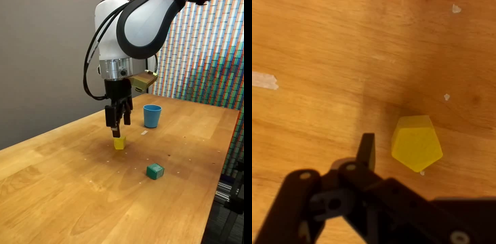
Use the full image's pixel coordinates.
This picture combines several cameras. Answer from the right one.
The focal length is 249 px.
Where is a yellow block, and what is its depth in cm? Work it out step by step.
Pixel: (417, 145)
Edge pixels: (391, 152), (436, 135)
Size in the image = √((436 - 391)² + (152 - 135)²) = 48 px
Physical size ≈ 3.6 cm
Distance from the camera = focal length · physical size / size in the image = 249 · 3.6 / 48 = 18.7 cm
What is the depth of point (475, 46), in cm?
20.4
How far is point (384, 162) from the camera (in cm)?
23.1
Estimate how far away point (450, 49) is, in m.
0.205
